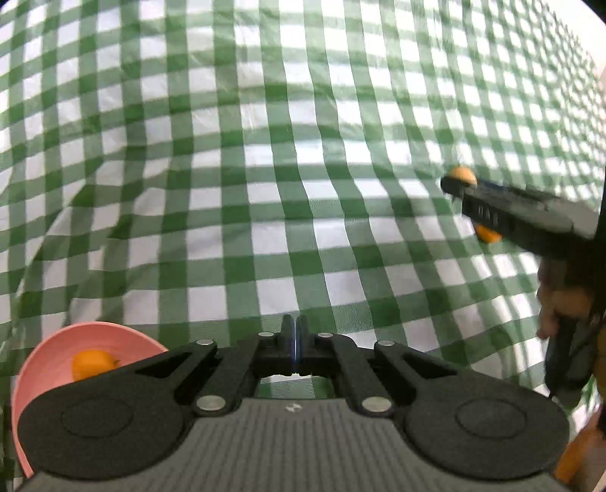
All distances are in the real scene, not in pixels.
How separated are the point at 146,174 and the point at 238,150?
0.11m

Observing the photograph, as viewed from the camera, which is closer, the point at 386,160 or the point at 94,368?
the point at 94,368

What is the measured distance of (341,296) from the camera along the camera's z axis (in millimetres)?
242

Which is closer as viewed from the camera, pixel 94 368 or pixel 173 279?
pixel 94 368

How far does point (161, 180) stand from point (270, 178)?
0.12 m

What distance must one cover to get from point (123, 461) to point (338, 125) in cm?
36.8

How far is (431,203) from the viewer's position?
12.29 inches

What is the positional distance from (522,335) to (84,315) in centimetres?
44.0

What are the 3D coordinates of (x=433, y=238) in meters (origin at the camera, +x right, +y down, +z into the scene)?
(0.154, -0.014, 0.287)

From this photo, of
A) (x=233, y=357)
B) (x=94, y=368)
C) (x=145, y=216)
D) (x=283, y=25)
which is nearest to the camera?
(x=233, y=357)

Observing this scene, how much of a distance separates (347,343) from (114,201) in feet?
0.94

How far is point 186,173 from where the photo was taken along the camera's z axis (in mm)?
290

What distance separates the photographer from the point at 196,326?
0.22 metres

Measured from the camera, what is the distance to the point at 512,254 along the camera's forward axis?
0.950 ft

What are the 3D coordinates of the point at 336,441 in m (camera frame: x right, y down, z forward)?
(0.008, 0.038, 0.047)

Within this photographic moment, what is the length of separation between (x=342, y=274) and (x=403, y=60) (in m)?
0.34

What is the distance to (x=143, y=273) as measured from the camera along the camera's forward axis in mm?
229

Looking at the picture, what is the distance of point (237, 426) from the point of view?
5.1 centimetres

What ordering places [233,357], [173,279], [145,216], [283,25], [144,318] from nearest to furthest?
[233,357]
[144,318]
[173,279]
[145,216]
[283,25]

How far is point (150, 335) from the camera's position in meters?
0.21

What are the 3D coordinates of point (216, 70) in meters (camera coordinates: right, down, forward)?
(-0.099, -0.227, 0.287)

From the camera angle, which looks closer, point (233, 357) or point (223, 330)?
point (233, 357)

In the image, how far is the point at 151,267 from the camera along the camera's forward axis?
0.766 feet
